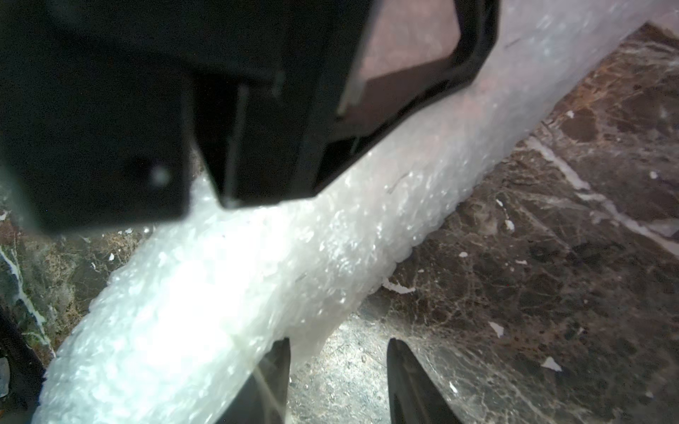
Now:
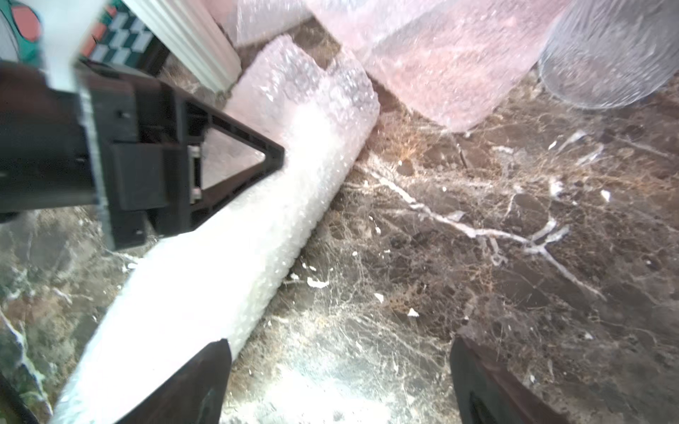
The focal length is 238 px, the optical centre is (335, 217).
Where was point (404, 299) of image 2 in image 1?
[540, 342]
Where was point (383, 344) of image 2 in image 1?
[493, 396]
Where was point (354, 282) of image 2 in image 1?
[456, 297]
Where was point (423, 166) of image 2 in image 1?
[617, 127]
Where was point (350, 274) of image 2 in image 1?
[452, 284]
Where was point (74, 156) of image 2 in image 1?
moved
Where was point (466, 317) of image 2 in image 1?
[649, 393]
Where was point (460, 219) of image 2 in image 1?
[675, 235]
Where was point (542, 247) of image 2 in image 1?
out of view
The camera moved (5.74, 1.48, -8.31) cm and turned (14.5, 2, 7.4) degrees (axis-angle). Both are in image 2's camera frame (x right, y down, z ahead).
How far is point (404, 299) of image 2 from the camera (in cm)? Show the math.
Same point in image 1: (540, 342)
Lens distortion: small, but non-square pixels can throw off triangulation
Depth by eye ~ 19.5 cm
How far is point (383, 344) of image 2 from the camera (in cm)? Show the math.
Same point in image 1: (493, 396)
Lens distortion: small, but non-square pixels can throw off triangulation
Depth by eye ~ 19.0 cm
